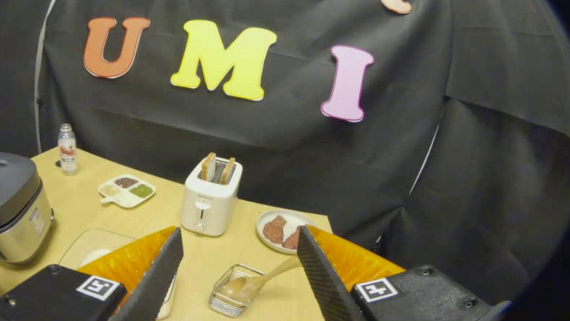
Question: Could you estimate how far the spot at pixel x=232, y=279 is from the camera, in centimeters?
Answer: 37.7 centimeters

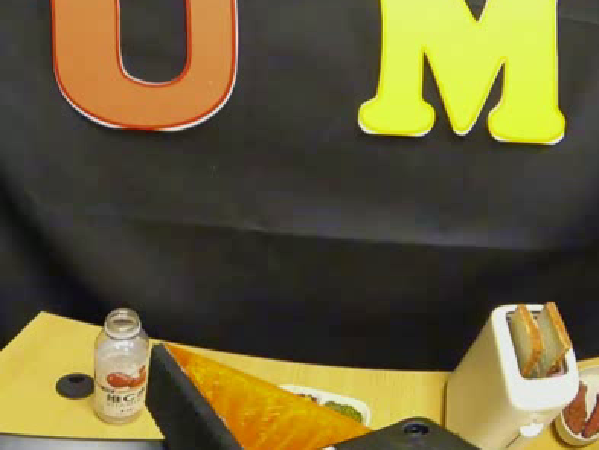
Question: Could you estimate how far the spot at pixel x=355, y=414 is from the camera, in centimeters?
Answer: 57.3 centimeters

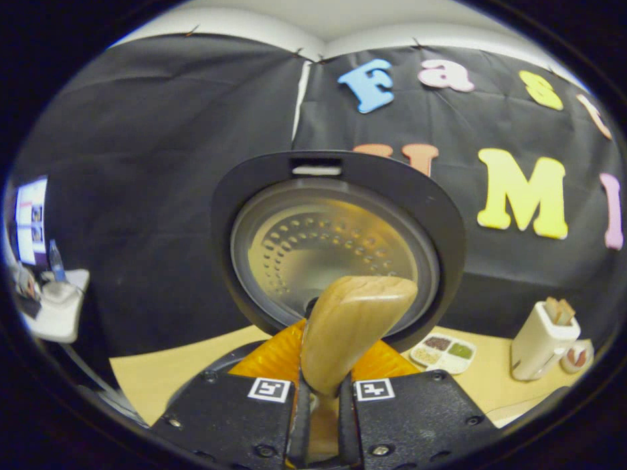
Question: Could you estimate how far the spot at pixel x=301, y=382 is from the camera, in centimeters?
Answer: 7.6 centimeters

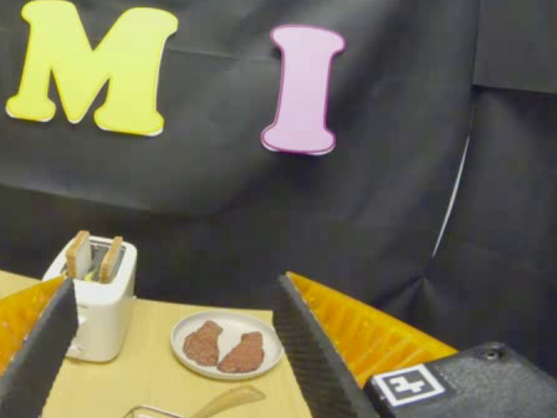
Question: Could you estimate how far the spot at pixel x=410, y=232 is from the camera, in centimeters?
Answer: 100.1 centimeters

